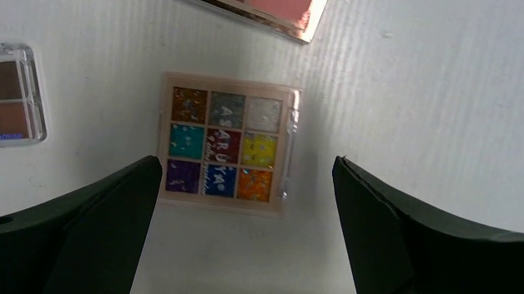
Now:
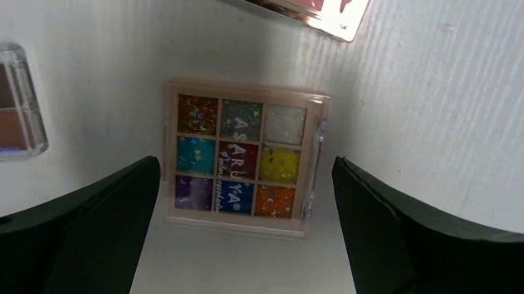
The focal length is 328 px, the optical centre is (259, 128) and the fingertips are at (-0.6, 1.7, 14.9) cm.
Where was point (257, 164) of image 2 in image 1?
[239, 149]
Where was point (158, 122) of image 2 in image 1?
[153, 112]
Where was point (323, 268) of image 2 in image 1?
[297, 248]
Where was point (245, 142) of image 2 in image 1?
[230, 128]
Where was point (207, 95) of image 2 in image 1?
[198, 87]
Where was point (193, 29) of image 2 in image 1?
[181, 33]
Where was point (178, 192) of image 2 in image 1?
[169, 176]
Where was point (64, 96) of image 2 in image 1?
[65, 90]
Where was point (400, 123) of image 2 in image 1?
[354, 114]
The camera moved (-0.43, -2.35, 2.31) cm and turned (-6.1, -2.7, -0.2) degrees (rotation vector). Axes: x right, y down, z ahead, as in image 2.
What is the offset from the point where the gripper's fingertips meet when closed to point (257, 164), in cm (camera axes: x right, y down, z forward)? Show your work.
Same point in image 1: (239, 149)
Lens distortion: small
Corrected for the turn = (239, 149) rotated by (6.1, 2.7, 0.2) degrees = (254, 114)
Parallax in y = 114 - 164 = -50 px
Pixels from centre = 114 - 128 = -14 px
Depth = (focal length * move down - pixels from centre * move ahead) / parallax = (328 * (-2.35) - (-14) * 2.31) / (-50) = (-770.8 - (-32.34)) / (-50) = -738.46 / (-50) = 14.8 cm
Right of the camera = (x - centre x) * depth / focal length = (257 - 259) * 14.8 / 328 = -0.1 cm
Down from the camera = (y - centre y) * depth / focal length = (164 - 128) * 14.8 / 328 = 1.6 cm
Offset = (right, down, depth) - fingertips = (-0.1, 1.6, 14.8) - (-0.6, 1.7, 14.9) = (0.5, -0.1, -0.1) cm
Would the fingertips close on that exact spot? yes
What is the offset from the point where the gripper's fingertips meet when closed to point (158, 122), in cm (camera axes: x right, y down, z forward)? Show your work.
Same point in image 1: (153, 112)
Lens distortion: small
Corrected for the turn = (153, 112) rotated by (6.1, 2.7, 0.2) degrees = (169, 77)
Parallax in y = 77 - 122 = -45 px
Pixels from centre = 77 - 128 = -51 px
Depth = (focal length * move down - pixels from centre * move ahead) / parallax = (328 * (-2.35) - (-51) * 2.31) / (-45) = (-770.8 - (-117.81)) / (-45) = -652.99 / (-45) = 14.5 cm
Right of the camera = (x - centre x) * depth / focal length = (158 - 259) * 14.5 / 328 = -4.5 cm
Down from the camera = (y - centre y) * depth / focal length = (122 - 128) * 14.5 / 328 = -0.3 cm
Offset = (right, down, depth) - fingertips = (-4.5, -0.3, 14.5) - (-0.6, 1.7, 14.9) = (-3.9, -2.0, -0.4) cm
Would the fingertips close on that exact spot? maybe
